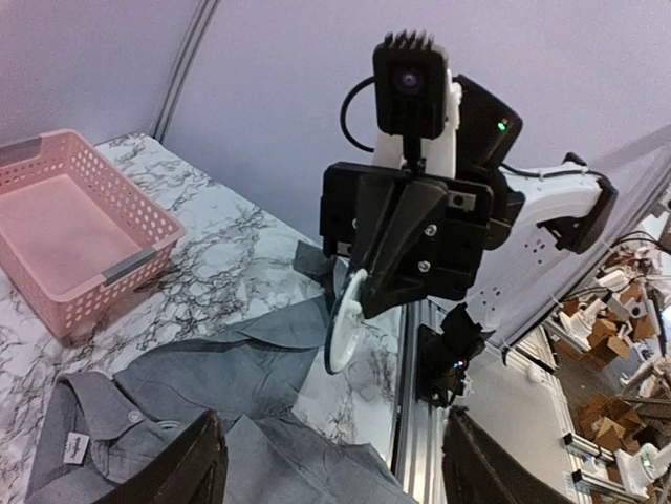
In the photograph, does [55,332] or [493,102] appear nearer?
[493,102]

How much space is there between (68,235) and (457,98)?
501mm

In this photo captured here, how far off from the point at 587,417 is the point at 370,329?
2813mm

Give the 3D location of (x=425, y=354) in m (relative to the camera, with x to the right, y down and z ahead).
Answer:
(0.173, 0.201, 0.633)

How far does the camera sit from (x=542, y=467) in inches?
21.99

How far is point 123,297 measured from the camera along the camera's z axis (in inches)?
15.78

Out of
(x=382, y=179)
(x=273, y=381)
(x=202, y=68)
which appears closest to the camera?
(x=382, y=179)

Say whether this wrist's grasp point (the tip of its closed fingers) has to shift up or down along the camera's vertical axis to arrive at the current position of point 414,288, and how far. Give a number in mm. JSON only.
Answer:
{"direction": "up", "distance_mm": 31}

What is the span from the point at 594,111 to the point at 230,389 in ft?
2.63

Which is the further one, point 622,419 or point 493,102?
point 622,419

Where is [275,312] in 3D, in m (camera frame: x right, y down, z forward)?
(-0.082, 0.094, 0.501)

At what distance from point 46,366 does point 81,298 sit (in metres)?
0.09

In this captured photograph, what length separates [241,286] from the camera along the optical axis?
0.54 m

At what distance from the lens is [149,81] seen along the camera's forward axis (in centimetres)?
63.8

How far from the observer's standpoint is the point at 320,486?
32.2cm

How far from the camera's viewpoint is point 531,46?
1.766 ft

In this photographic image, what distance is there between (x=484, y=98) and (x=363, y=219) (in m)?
0.14

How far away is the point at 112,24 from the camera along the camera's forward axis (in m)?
0.43

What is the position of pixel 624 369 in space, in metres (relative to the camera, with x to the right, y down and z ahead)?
(3.486, 1.462, 3.116)

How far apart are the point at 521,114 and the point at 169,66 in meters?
0.75

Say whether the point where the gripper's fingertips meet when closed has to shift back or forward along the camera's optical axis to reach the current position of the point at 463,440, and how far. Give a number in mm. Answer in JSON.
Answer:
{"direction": "back", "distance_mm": 18}

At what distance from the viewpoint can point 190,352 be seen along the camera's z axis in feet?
1.30

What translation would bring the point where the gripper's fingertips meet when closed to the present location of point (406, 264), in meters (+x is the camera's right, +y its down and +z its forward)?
(0.039, -0.043, 0.096)

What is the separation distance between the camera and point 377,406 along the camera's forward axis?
48.8cm

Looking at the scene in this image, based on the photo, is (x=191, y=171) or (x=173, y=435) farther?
(x=191, y=171)

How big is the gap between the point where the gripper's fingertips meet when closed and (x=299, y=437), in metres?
0.33

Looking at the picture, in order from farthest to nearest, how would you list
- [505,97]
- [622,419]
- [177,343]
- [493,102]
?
[622,419] > [505,97] > [177,343] > [493,102]
